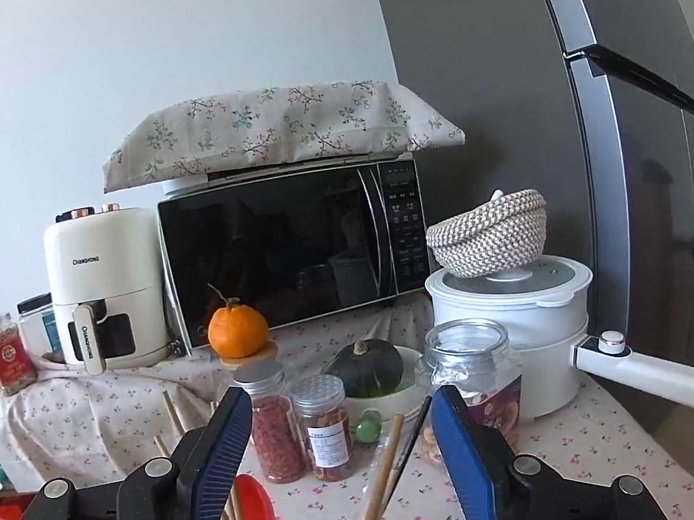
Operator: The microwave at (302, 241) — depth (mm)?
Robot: 594 millimetres
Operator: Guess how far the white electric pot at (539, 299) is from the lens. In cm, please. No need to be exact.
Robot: 37 centimetres
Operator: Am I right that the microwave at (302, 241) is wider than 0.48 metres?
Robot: no
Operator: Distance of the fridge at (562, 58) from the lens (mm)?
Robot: 432 millimetres
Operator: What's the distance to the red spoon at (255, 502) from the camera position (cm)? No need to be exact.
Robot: 19 centimetres
